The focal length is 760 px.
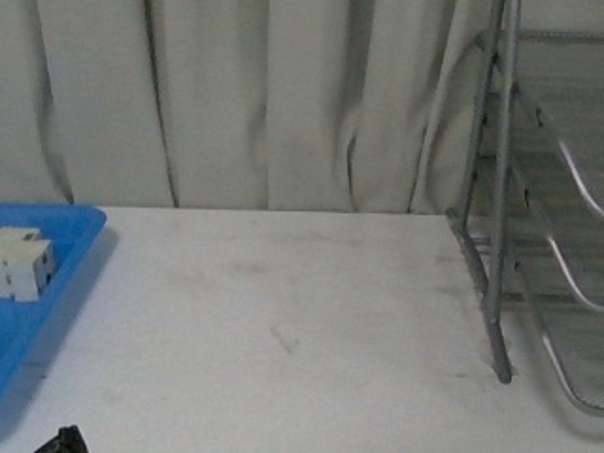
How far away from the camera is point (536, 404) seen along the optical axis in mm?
507

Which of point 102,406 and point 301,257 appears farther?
point 301,257

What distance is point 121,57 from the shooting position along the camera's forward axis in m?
0.676

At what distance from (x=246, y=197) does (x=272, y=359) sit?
0.247 meters

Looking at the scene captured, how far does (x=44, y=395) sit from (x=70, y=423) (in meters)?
0.040

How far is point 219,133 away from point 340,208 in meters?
0.141

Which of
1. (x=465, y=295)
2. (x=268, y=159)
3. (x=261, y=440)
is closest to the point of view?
(x=261, y=440)

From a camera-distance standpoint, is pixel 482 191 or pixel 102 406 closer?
pixel 102 406

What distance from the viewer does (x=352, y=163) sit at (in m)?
0.736

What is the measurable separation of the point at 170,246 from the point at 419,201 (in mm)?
249

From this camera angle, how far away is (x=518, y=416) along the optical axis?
0.495 metres

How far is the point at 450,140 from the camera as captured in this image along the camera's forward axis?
28.13 inches

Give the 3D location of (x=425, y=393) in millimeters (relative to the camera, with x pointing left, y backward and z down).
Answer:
(-86, -517, 116)

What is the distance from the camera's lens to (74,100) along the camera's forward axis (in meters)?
0.698

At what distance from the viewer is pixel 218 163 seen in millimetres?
739

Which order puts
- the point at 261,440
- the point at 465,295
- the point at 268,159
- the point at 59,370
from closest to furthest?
1. the point at 261,440
2. the point at 59,370
3. the point at 465,295
4. the point at 268,159

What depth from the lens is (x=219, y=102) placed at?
2.310ft

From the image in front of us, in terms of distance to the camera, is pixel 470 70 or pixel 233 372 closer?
pixel 233 372

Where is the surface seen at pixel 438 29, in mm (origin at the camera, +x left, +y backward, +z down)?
(-119, -664, -170)

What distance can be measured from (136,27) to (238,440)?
1.229 ft

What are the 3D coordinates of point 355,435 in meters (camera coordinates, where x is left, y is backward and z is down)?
(-0.035, -0.479, 0.135)

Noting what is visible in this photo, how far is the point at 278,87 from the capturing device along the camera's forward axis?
687mm
